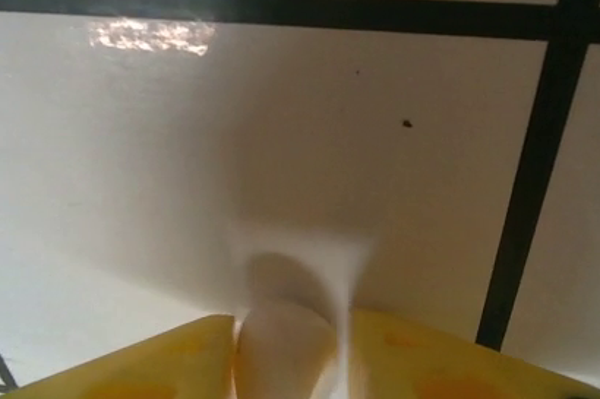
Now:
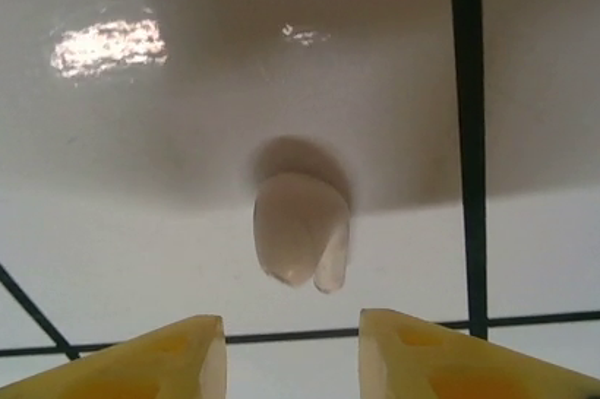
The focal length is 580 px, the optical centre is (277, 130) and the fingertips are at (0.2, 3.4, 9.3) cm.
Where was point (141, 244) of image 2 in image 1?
[116, 315]
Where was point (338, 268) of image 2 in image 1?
out of view
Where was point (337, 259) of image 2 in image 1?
[321, 396]
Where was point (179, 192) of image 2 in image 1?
[168, 276]
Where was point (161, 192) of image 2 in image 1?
[151, 273]
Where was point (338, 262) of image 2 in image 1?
out of view
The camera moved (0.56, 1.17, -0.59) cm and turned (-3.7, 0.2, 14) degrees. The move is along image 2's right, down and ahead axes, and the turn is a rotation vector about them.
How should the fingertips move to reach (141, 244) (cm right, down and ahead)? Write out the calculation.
In image 1: (116, 315)
Lens distortion: small
Corrected for the turn = (116, 315) rotated by (3.7, -0.2, -14) degrees = (161, 308)
Parallax in y = 308 - 244 = 64 px
Pixels from centre = 308 - 130 = 178 px
Depth = (focal length · move down - pixels from centre · move ahead) / parallax = (580 · 1.17 - 178 · (-0.59)) / 64 = (678.6 - (-105.02)) / 64 = 783.62 / 64 = 12.2 cm
Right of the camera = (x - centre x) · depth / focal length = (141 - 277) · 12.2 / 580 = -2.9 cm
Down from the camera = (y - centre y) · depth / focal length = (244 - 130) · 12.2 / 580 = 2.4 cm
Offset = (right, down, depth) - fingertips = (-2.9, 2.4, 12.2) - (0.2, 3.4, 9.3) = (-3.1, -1.0, 2.9) cm
Would the fingertips close on that exact spot? no
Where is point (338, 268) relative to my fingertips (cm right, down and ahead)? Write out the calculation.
In image 1: out of view, so can't triangulate
Estimated depth ≈ 10.3 cm
Right of the camera = (x - centre x) · depth / focal length = (338 - 277) · 10.3 / 580 = 1.1 cm
Down from the camera = (y - centre y) · depth / focal length = (268 - 130) · 10.3 / 580 = 2.5 cm
Offset = (right, down, depth) - fingertips = (1.1, 2.5, 10.3) - (0.2, 3.4, 9.3) = (0.9, -0.9, 1.0) cm
Would the fingertips close on that exact spot? maybe
